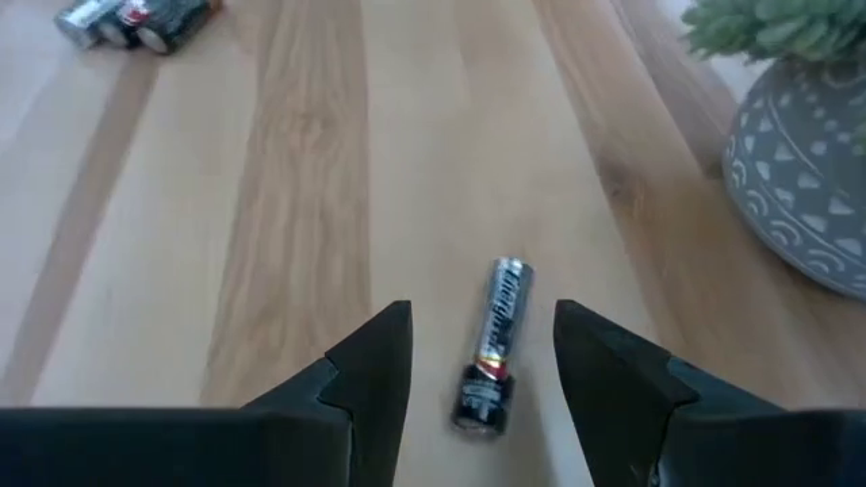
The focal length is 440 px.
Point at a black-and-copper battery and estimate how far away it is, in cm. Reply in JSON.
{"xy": [479, 414], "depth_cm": 10.9}
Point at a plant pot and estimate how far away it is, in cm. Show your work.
Location: (794, 150)
Opposite edges: (794, 62), (794, 265)
Size in the image = 265 - 62 = 203 px
Physical size ~ 6.1 cm
Depth = focal length * physical size / size in the image = 440 * 6.1 / 203 = 13.2 cm
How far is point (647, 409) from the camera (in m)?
0.066
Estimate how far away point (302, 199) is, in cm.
15.6
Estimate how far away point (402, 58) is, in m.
0.202
